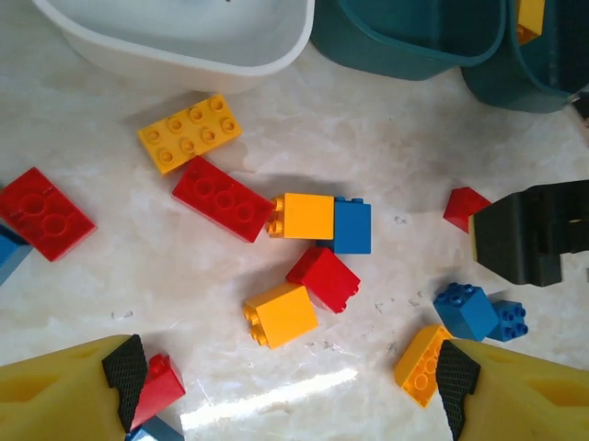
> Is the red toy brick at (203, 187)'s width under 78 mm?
Yes
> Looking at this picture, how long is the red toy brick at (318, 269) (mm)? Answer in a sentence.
I'd put the red toy brick at (318, 269) at 47 mm.
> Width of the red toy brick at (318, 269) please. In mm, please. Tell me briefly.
Around 30 mm, I'd say.
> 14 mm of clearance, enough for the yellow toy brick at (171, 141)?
No
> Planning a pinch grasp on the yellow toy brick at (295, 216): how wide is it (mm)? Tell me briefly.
The yellow toy brick at (295, 216): about 44 mm.
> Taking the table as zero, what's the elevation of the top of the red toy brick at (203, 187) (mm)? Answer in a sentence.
It reaches 23 mm.
